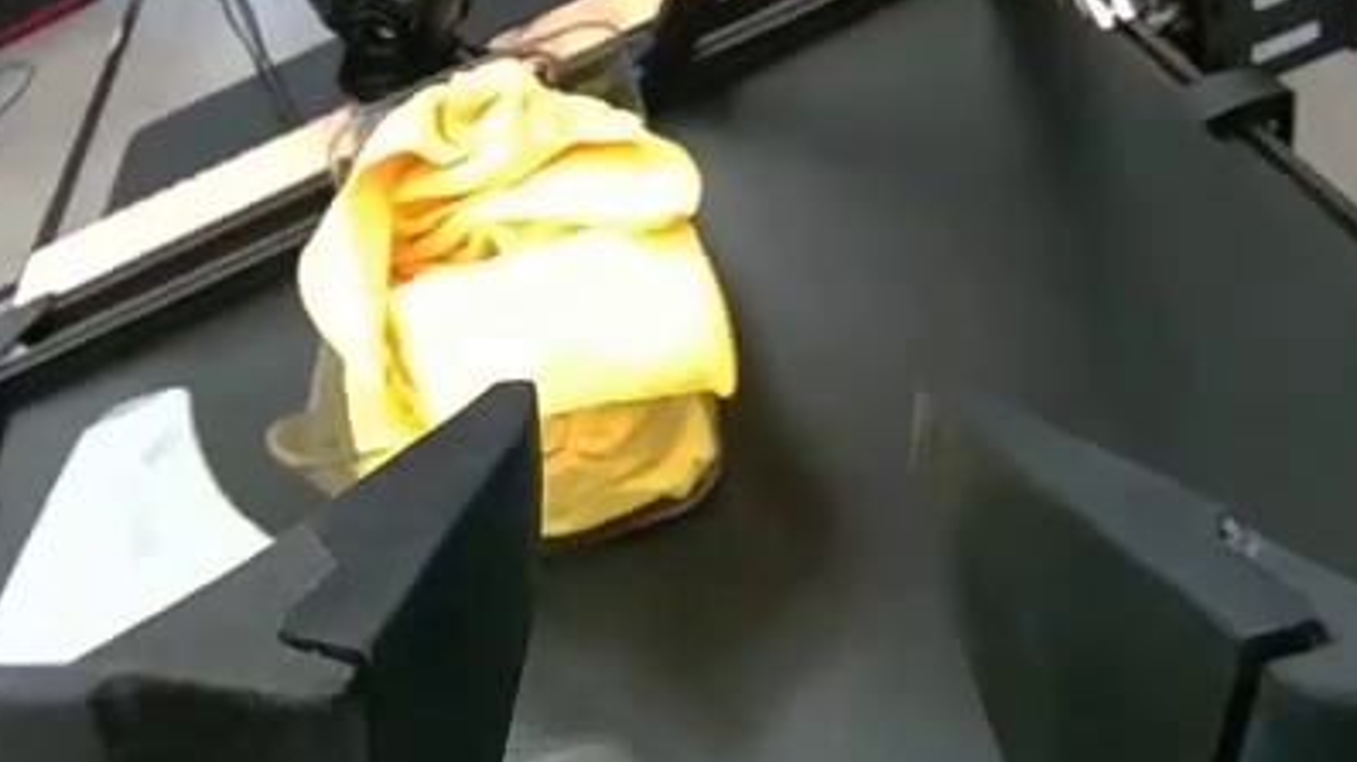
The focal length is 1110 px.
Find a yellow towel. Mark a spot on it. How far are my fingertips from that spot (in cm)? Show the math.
Where the fingertips would meet: at (744, 447), depth: about 11.0 cm
Yellow towel: at (507, 261), depth: about 41.4 cm
Forward = object depth - fingertip depth = 41.4 - 11.0 = 30.4 cm
Right of the fingertips: about -6.0 cm
Down from the fingertips: about -1.6 cm
Total distance = sqrt(forward^2 + right^2 + down^2) = sqrt(30.4^2 + (-6.0)^2 + (-1.6)^2) = 31.0 cm
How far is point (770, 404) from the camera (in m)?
0.493
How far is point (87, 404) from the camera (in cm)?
69.9
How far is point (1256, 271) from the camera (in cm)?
44.4
